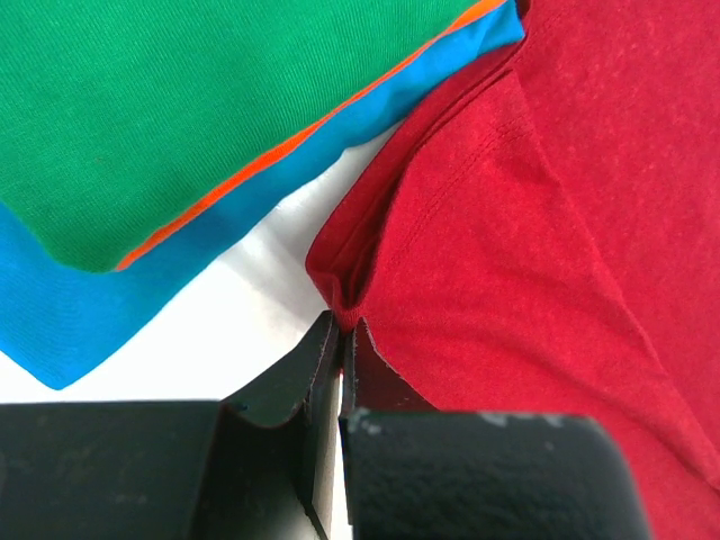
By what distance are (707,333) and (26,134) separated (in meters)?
0.321

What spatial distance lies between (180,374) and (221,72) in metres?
0.132

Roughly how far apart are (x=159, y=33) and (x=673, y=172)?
0.801ft

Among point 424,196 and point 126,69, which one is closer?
point 126,69

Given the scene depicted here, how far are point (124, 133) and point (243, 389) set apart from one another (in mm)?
55

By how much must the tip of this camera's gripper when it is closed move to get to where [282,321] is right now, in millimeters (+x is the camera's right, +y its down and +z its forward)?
(-27, 2, 39)

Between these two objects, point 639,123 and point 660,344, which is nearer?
point 639,123

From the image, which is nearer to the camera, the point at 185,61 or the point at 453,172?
the point at 185,61

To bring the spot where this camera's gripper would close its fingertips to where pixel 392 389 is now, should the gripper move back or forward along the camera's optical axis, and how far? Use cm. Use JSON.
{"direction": "back", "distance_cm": 6.5}

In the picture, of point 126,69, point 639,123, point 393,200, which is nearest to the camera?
point 126,69

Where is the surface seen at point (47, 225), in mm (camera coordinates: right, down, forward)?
(-60, -10, 85)

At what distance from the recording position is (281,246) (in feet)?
0.592

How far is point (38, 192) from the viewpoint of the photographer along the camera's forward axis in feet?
0.272

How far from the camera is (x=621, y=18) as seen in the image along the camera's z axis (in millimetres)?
197

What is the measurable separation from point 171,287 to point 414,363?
0.106 meters

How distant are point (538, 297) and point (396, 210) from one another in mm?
89

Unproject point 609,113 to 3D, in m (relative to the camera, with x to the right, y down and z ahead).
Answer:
(0.119, -0.077, 0.207)

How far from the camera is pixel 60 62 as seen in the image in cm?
8.0

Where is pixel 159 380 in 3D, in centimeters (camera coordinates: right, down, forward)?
(-8.1, 4.3, 17.9)

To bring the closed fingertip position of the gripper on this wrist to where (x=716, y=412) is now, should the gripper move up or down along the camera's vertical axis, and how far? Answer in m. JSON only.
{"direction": "down", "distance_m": 0.067}

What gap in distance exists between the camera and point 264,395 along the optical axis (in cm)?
8.0

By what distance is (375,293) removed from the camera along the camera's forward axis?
0.178 metres

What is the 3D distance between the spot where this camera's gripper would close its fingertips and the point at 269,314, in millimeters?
49

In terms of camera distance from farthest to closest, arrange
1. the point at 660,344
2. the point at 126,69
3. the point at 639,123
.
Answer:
1. the point at 660,344
2. the point at 639,123
3. the point at 126,69

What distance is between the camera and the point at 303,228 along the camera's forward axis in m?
0.181

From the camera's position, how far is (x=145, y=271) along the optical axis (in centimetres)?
14.8

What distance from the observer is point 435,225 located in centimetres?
18.6
